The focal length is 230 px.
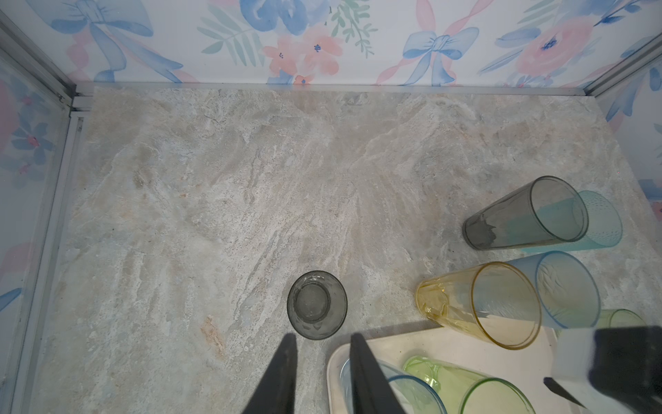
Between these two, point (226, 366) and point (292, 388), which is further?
point (226, 366)

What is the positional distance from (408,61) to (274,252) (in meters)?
0.443

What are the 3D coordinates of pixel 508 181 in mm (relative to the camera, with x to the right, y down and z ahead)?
(373, -56, 475)

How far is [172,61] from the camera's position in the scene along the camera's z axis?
40.9 cm

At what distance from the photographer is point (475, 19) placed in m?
0.420

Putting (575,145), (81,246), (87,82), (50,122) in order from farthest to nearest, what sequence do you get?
(575,145)
(87,82)
(50,122)
(81,246)

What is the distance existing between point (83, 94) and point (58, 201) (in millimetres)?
192

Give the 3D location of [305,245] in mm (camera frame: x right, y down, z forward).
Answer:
(-34, 53, 373)

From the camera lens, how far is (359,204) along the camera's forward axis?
40.9 cm

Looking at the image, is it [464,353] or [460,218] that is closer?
[464,353]

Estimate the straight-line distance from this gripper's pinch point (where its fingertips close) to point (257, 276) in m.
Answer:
0.278

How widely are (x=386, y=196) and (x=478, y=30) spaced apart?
0.348 meters

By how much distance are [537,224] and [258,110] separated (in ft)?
1.503

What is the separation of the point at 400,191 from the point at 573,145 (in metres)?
0.458

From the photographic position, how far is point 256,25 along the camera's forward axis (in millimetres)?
376

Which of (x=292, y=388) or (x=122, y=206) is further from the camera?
(x=122, y=206)

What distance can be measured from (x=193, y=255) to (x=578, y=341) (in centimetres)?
40.0

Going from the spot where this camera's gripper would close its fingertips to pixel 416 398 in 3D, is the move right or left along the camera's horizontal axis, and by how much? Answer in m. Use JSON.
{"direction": "right", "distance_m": 0.083}

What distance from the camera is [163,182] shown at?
1.216 feet

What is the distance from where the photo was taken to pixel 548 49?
0.504 m

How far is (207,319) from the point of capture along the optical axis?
32.4cm

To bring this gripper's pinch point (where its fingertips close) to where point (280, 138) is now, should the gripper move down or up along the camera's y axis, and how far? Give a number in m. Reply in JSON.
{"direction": "up", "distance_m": 0.173}

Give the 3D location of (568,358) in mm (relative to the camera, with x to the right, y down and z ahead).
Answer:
(130, 74, 124)

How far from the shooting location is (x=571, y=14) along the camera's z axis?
43.8 centimetres

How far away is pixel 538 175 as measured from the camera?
493 millimetres

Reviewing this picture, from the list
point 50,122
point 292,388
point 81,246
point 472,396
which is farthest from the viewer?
point 50,122

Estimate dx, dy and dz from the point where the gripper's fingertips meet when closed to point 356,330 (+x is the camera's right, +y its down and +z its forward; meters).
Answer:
(0.045, 0.118, 0.253)
